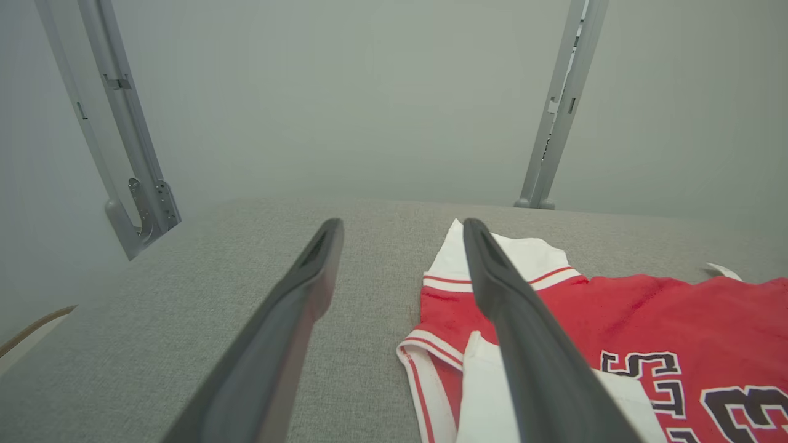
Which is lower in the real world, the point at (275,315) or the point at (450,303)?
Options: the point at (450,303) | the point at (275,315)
the point at (450,303)
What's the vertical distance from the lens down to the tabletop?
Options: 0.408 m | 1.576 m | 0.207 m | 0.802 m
0.207 m
